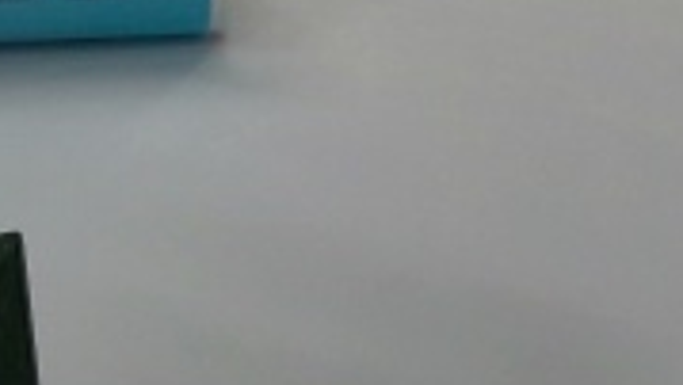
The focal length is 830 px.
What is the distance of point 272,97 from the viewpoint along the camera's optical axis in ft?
0.792

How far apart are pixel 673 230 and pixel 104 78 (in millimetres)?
163

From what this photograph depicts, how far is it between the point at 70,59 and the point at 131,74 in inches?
0.78

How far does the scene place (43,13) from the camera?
0.229 m

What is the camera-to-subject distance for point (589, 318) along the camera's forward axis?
0.641 feet

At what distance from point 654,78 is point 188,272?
16.6 centimetres

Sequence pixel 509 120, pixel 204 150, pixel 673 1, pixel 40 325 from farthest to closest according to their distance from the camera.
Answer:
pixel 673 1 > pixel 509 120 > pixel 204 150 > pixel 40 325

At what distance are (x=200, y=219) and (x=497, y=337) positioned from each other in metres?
0.077

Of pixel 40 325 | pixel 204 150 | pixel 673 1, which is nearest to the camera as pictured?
pixel 40 325

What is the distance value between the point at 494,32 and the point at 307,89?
0.073m

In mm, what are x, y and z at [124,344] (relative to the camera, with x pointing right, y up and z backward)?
(-47, -33, -176)

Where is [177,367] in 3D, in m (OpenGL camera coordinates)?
(-0.035, -0.037, -0.173)

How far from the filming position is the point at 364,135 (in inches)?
9.20

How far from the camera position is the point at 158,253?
195 millimetres

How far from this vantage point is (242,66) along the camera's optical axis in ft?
0.823

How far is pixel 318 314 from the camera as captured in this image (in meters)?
0.188

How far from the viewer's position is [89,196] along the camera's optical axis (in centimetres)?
20.5

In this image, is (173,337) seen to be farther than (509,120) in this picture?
No

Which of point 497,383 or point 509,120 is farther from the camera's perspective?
point 509,120

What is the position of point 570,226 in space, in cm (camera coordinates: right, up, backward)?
(5.9, -0.9, -21.7)

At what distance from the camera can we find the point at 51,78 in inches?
9.33

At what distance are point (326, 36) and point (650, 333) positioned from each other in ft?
0.442

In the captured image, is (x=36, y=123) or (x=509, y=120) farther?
(x=509, y=120)
